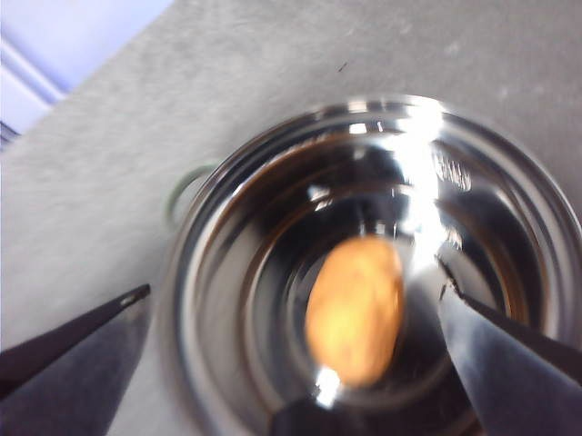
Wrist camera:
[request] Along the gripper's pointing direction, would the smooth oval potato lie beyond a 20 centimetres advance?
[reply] No
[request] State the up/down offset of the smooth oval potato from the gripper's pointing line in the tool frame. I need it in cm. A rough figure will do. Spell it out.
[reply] Down: seven centimetres
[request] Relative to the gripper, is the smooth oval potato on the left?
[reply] No
